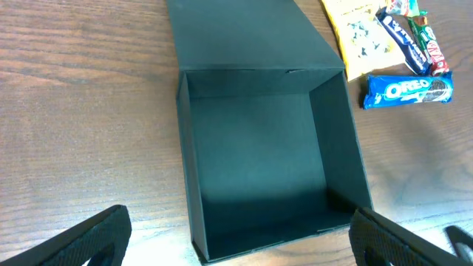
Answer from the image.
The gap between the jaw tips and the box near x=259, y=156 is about 233 mm.
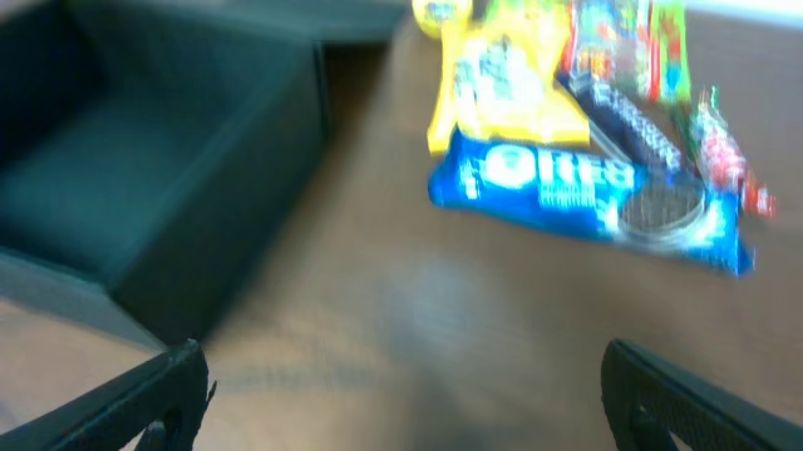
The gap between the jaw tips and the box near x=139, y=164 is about 272 mm.
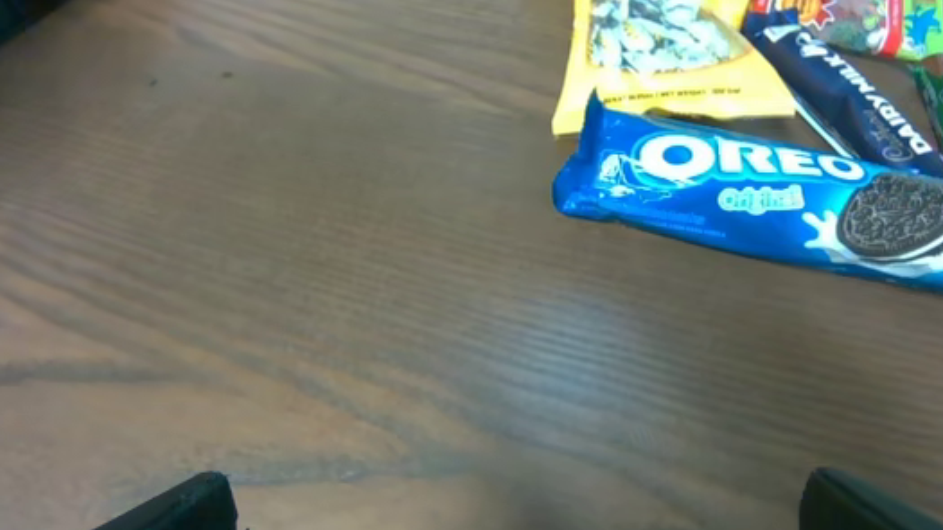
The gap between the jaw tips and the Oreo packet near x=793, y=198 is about 191 mm.
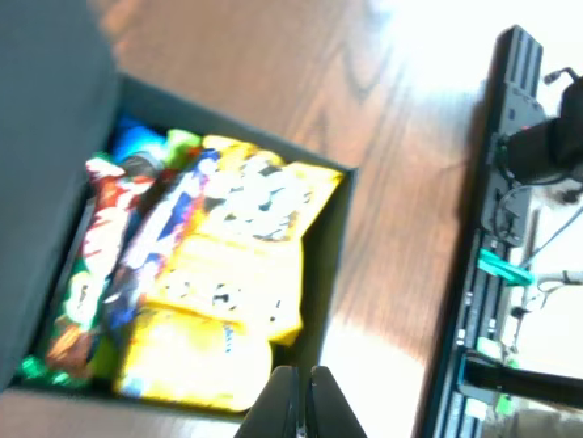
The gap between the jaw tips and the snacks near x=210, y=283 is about 208 mm.
